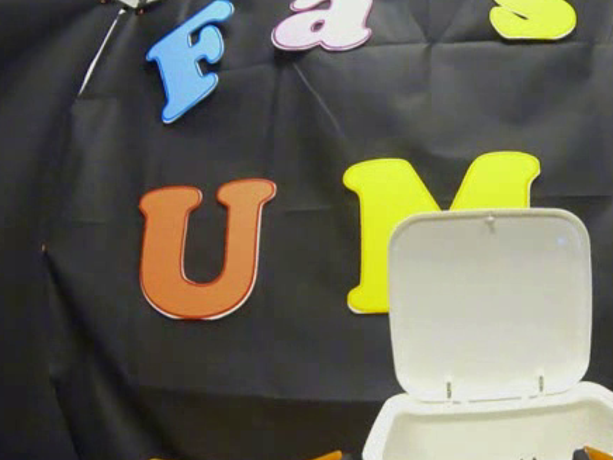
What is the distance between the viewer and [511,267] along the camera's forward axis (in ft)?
1.167

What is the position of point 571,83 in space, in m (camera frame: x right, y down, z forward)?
(0.481, -0.341, 0.719)

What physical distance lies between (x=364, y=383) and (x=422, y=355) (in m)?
0.377

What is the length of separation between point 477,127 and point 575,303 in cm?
51.8

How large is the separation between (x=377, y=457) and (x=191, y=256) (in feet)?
2.158

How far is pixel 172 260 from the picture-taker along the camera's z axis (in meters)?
0.834

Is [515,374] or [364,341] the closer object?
[515,374]

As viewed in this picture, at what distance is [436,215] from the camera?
0.379m

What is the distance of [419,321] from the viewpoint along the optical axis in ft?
1.242

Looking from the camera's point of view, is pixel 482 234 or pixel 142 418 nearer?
pixel 482 234

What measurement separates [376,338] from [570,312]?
1.414ft

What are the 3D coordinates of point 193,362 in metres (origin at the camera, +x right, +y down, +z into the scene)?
(-0.223, 0.259, 0.782)

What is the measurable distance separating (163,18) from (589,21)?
1.000m

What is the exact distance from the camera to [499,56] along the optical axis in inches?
30.72

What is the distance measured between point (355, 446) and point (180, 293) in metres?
0.437

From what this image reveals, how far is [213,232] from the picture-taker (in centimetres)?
83.3

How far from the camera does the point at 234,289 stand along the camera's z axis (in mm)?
796

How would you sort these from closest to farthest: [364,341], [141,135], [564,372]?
[564,372] < [364,341] < [141,135]

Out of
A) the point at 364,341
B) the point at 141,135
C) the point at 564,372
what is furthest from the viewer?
the point at 141,135

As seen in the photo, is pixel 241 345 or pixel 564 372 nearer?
pixel 564 372

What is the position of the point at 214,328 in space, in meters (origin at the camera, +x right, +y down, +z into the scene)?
(-0.175, 0.191, 0.789)

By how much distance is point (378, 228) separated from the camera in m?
0.757

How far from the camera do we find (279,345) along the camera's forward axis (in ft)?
2.490
